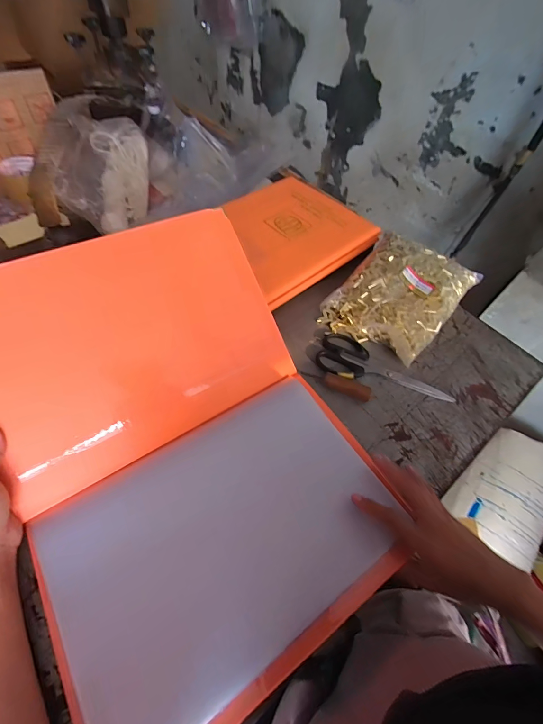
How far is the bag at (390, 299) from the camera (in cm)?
52.9
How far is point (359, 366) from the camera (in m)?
0.461
